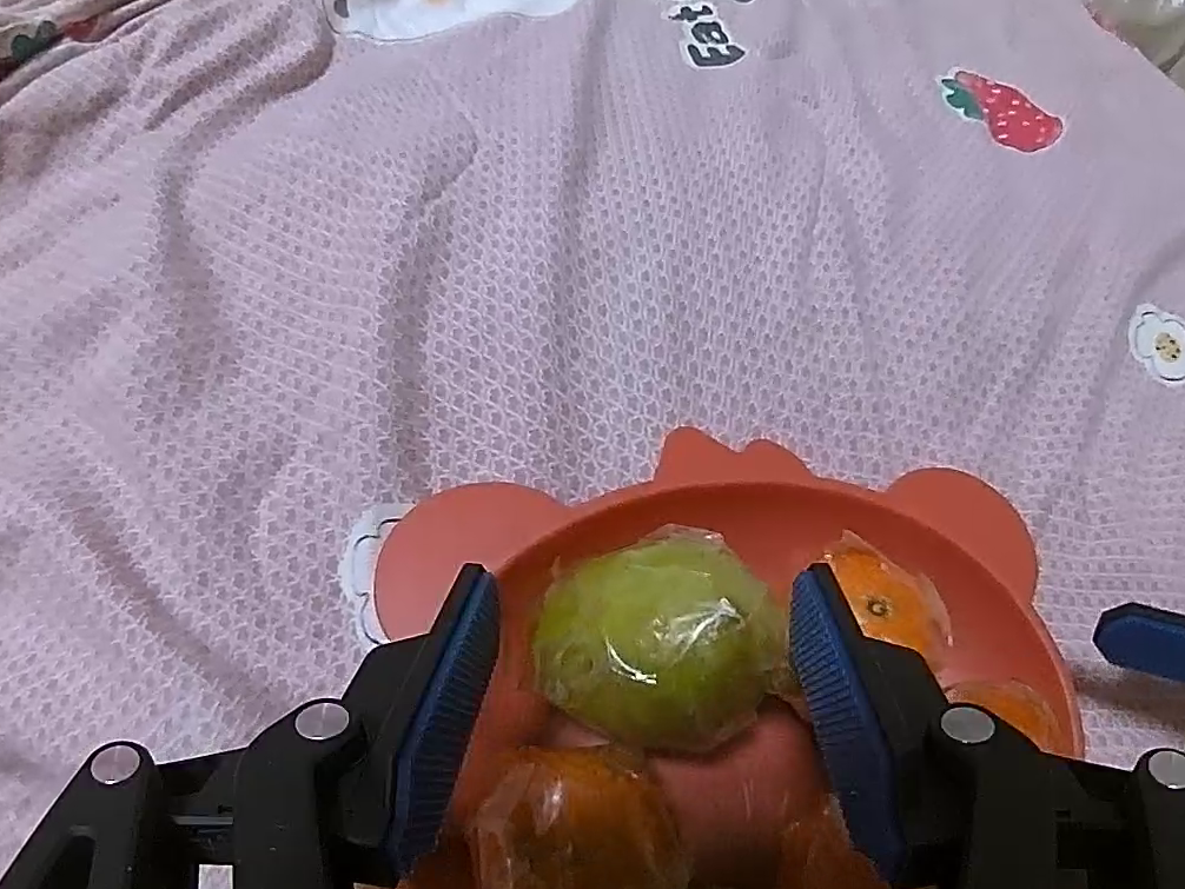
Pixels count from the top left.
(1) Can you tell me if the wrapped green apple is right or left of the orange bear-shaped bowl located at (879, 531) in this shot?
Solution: Left.
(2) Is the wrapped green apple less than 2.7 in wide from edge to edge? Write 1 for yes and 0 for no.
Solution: 1
